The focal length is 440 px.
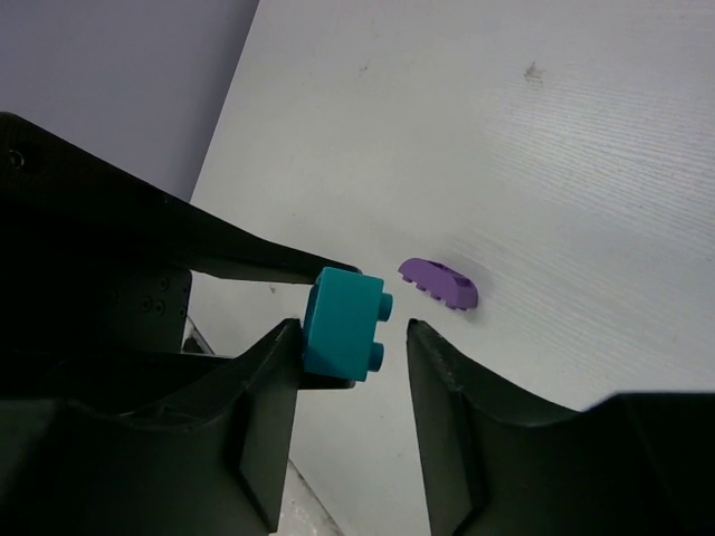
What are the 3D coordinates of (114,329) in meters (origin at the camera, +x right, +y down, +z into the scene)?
(-0.084, 0.022, 0.153)

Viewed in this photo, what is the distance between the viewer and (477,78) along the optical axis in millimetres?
376

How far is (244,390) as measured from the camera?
3.36 inches

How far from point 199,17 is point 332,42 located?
25.9 cm

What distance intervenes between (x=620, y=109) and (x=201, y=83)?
600 mm

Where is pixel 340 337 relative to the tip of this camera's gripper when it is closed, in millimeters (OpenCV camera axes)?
(-4, 0, -18)

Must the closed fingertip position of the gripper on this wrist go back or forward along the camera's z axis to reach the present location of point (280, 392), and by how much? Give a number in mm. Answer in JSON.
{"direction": "back", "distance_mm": 34}

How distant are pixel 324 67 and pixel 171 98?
0.286 metres

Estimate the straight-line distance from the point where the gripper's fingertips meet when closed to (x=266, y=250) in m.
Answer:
0.040

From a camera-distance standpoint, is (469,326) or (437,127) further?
(437,127)

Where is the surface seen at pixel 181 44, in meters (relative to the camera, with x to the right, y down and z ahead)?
(-0.254, -0.328, 0.644)

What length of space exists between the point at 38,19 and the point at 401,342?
0.586 metres

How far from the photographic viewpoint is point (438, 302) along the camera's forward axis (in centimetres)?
37.5

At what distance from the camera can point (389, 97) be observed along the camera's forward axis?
0.443 meters

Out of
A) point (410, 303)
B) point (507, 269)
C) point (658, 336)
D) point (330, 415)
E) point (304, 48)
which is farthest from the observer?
point (304, 48)

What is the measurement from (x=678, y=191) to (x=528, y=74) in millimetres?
144

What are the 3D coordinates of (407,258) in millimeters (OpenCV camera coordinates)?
(49, -7, 404)

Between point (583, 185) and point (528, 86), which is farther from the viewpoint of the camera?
point (528, 86)

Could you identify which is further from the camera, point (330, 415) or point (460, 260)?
point (330, 415)

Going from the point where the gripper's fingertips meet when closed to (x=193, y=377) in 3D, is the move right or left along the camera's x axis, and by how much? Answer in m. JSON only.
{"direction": "left", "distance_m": 0.050}

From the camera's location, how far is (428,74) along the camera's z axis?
413mm

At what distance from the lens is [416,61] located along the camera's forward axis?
16.73 inches

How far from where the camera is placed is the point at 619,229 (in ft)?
0.943

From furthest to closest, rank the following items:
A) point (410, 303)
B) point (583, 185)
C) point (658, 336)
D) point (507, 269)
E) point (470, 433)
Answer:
point (410, 303) > point (507, 269) > point (583, 185) > point (658, 336) > point (470, 433)

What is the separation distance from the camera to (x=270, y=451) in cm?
10.3

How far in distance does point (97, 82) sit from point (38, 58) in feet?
0.224

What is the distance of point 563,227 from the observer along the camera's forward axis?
0.312m
